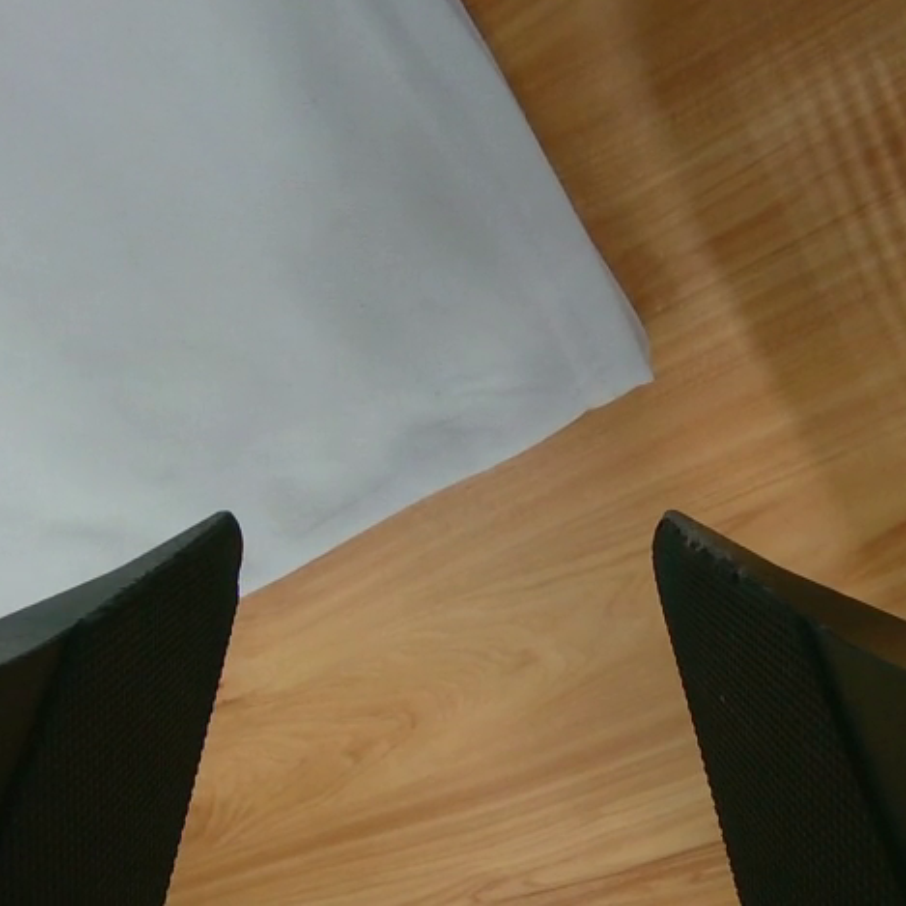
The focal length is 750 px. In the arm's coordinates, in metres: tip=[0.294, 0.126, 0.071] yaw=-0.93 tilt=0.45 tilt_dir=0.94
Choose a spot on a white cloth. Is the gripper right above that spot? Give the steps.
White cloth: pixel (213, 244)
Where the gripper would land: (481, 427)
Error right in the image ≈ -0.068 m
Error up in the image ≈ 0.047 m
Image right, in the arm's axes = (cos(yaw), sin(yaw)) = (cos(-0.93), sin(-0.93)) = (0.598, -0.802)
Image up, in the arm's axes = (-sin(yaw), cos(yaw)) = (0.802, 0.598)
Move = error right × image right + error up × image up = -0.068 × (0.598, -0.802) + 0.047 × (0.802, 0.598) = (-0.003, 0.083) m
New position = tip + move = (0.294, 0.126) + (-0.003, 0.083) = (0.291, 0.209) m
Distance to move = √((-0.003)² + 0.083²) = 0.083 m
Lined up (within 0.02 m)? 0.083 ≥ 0.02, so no
